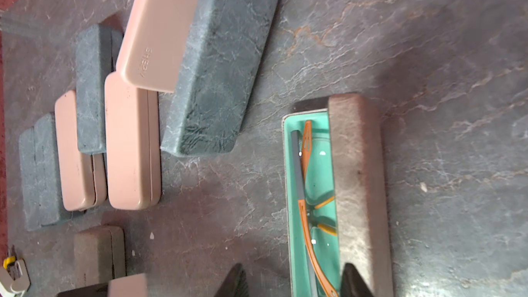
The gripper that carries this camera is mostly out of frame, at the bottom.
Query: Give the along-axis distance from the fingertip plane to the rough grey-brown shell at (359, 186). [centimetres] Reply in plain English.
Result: Ignoring sideways offset, the rough grey-brown shell at (359, 186) is ahead of the fingertips along the gripper's pointing direction by 7.0 cm.
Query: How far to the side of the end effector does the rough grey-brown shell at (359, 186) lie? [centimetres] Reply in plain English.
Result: Relative to the jaws, the side-to-side position of the rough grey-brown shell at (359, 186) is 4.1 cm right.
